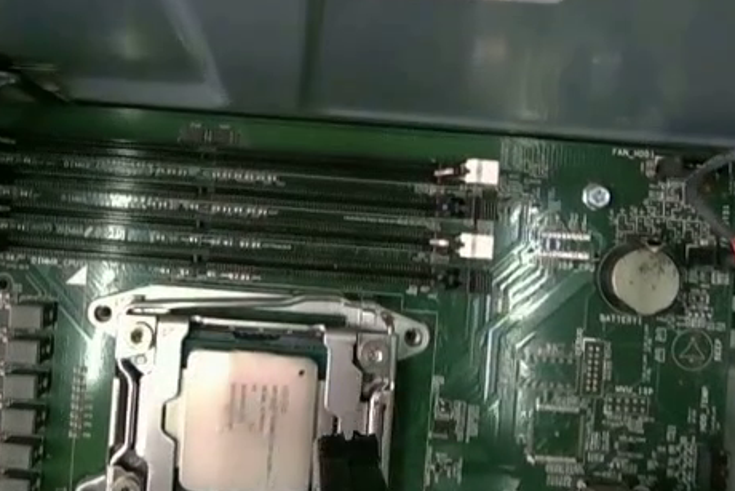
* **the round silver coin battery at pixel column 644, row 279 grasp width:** 0.022 m
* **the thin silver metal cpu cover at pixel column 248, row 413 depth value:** 0.182 m
